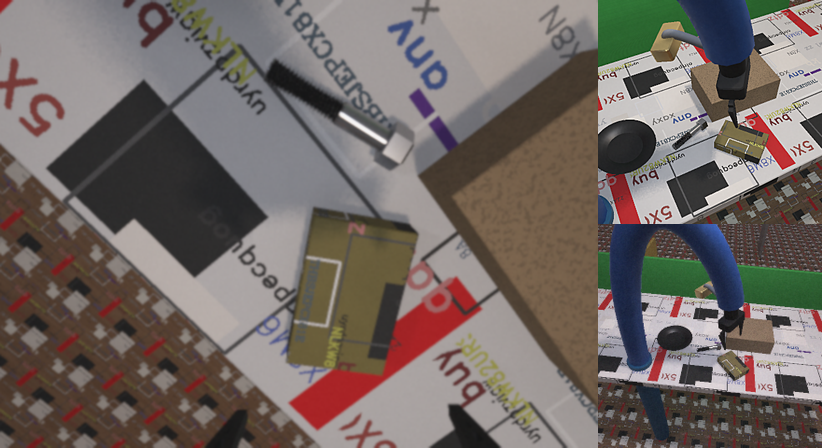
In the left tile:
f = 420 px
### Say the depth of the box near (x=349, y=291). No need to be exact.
11 inches.

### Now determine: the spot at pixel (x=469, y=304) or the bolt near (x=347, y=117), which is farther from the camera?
The spot at pixel (x=469, y=304).

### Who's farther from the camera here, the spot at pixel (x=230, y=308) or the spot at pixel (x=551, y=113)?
The spot at pixel (x=230, y=308).

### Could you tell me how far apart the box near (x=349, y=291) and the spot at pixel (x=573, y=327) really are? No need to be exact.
5 inches.

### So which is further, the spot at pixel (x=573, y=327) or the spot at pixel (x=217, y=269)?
The spot at pixel (x=217, y=269).

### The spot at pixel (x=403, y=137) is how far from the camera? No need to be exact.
10 inches.

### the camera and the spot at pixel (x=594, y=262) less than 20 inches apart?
Yes.

